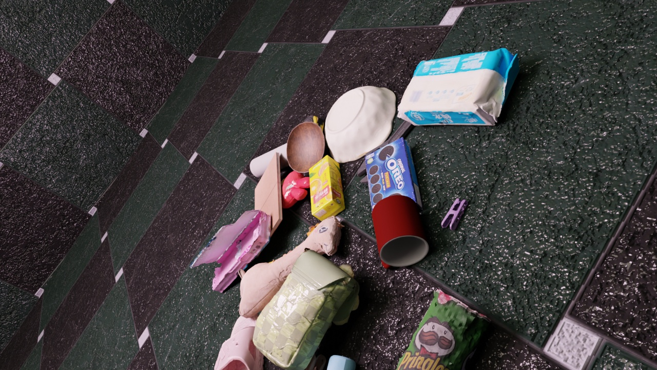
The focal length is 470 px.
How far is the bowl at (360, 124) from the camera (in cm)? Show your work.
Edge pixels: (358, 87), (358, 159)
True size ≈ 15.3 cm
Apparent size = 159 - 87 = 72 px
Distance from the camera = focal length * true size / apparent size = 470 * 15.3 / 72 = 99.9 cm
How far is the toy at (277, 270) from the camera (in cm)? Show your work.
Edge pixels: (238, 307), (341, 225)
True size ≈ 25.6 cm
Apparent size = sqrt((341 - 238)^2 + (307 - 225)^2) = 132 px
Distance from the camera = focal length * true size / apparent size = 470 * 25.6 / 132 = 91.2 cm
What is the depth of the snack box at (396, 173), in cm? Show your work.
Edge pixels: (402, 137), (373, 208)
True size ≈ 13.1 cm
Apparent size = sqrt((402 - 373)^2 + (208 - 137)^2) = 77 px
Distance from the camera = focal length * true size / apparent size = 470 * 13.1 / 77 = 80.0 cm
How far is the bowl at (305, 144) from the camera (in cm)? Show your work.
Edge pixels: (306, 121), (305, 173)
True size ≈ 11.4 cm
Apparent size = sqrt((306 - 305)^2 + (173 - 121)^2) = 52 px
Distance from the camera = focal length * true size / apparent size = 470 * 11.4 / 52 = 103.0 cm
